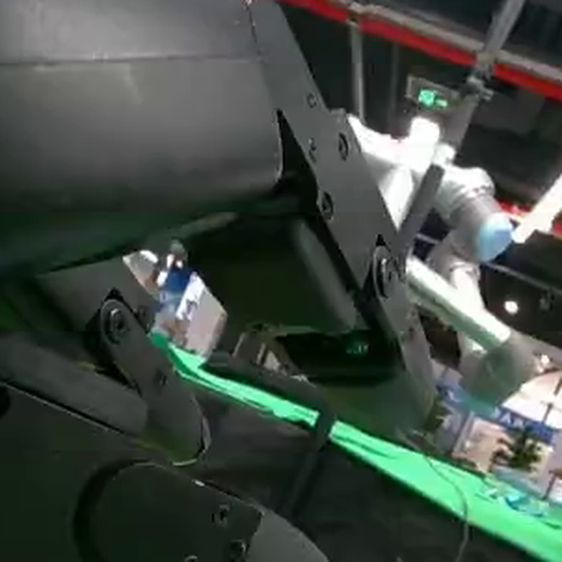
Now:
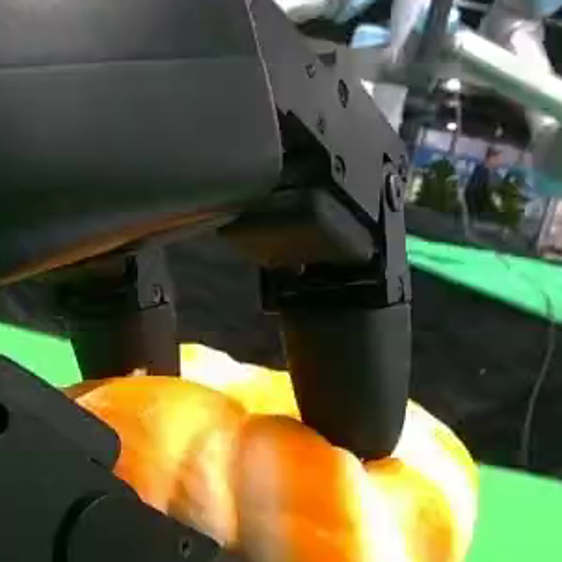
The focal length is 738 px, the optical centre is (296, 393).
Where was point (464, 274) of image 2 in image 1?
[392, 467]
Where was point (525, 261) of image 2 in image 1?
[447, 466]
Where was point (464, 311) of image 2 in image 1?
[389, 501]
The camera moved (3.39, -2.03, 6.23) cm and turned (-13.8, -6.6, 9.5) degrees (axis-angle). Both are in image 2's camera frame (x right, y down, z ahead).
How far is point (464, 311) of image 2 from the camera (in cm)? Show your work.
Match in image 1: (389, 501)
Lens distortion: small
Without the rotation = (389, 501) rotated by (13.8, 6.6, -9.5) degrees = (479, 299)
Shift in x = 479 - 464 = 15 px
Pixels from centre = 479 - 296 = 183 px
Depth = (focal length * move right - pixels from centre * move ahead) / shift = (738 * 3.39 - 183 * 6.23) / 15 = (2501.82 - 1140.09) / 15 = 1361.73 / 15 = 90.8 cm
